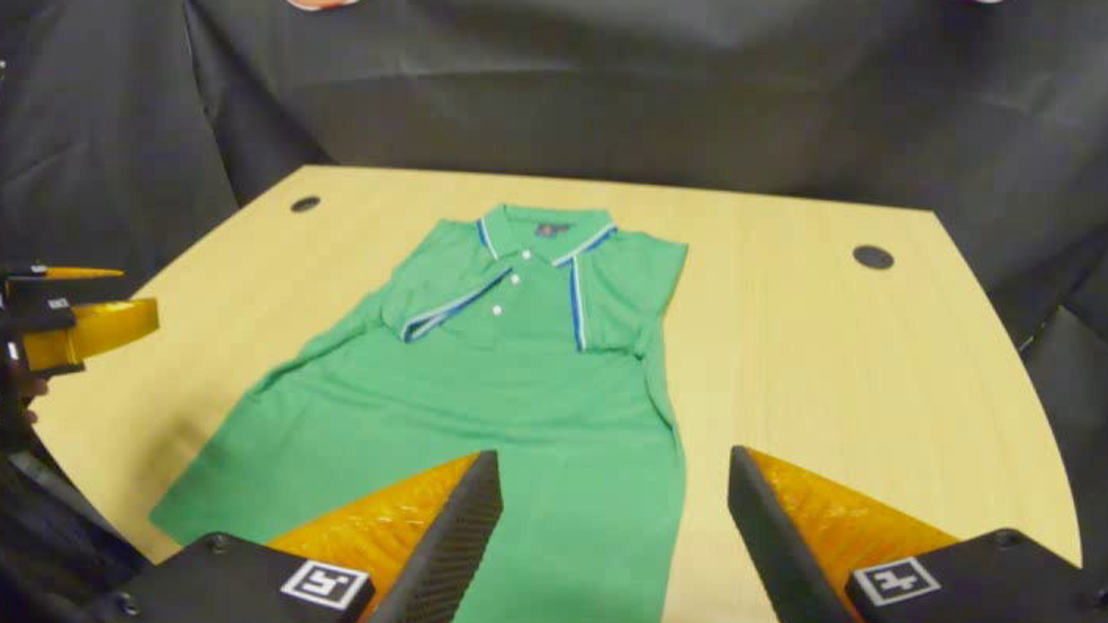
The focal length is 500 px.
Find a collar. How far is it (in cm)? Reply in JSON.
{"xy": [512, 224], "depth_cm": 62.4}
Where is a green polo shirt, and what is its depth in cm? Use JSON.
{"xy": [498, 352], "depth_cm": 42.9}
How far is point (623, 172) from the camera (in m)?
0.727
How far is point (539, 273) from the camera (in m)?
0.537
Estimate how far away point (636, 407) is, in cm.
37.5
